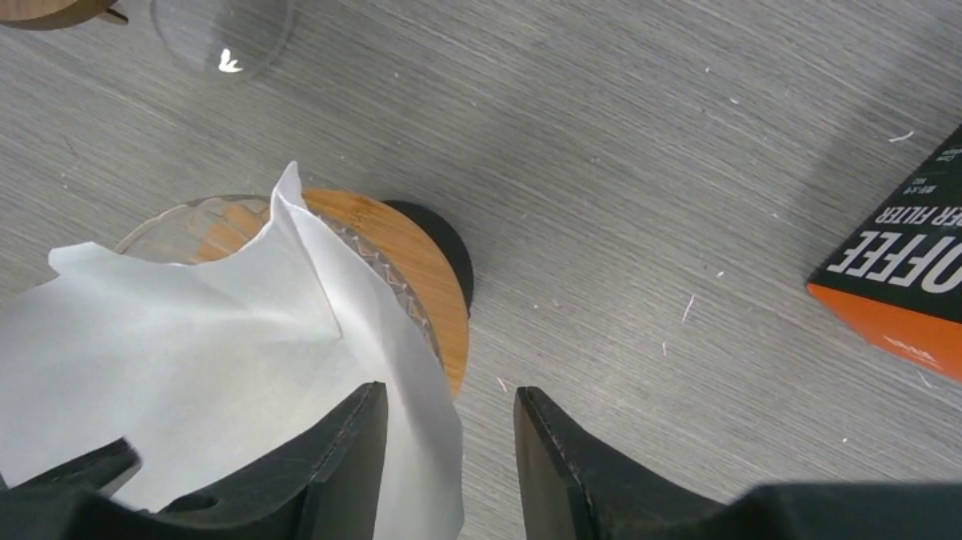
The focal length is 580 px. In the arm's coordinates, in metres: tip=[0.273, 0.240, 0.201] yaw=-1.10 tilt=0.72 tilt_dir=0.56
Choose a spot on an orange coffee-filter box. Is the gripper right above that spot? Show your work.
Orange coffee-filter box: pixel (923, 283)
Spot straight below the gripper: (446, 397)
Error right in the picture ≈ 0.189 m
Error up in the picture ≈ 0.021 m
Picture right, in the arm's axes = (cos(yaw), sin(yaw)) = (cos(-1.10), sin(-1.10)) = (0.454, -0.891)
Picture up, in the arm's axes = (-sin(yaw), cos(yaw)) = (0.891, 0.454)
Move = error right × picture right + error up × picture up = 0.189 × (0.454, -0.891) + 0.021 × (0.891, 0.454) = (0.105, -0.159) m
Target = tip + move = (0.273, 0.240) + (0.105, -0.159) = (0.378, 0.081) m
Distance to move = √(0.105² + (-0.159)²) = 0.191 m
Lined up (within 0.02 m)? 0.191 ≥ 0.02, so no
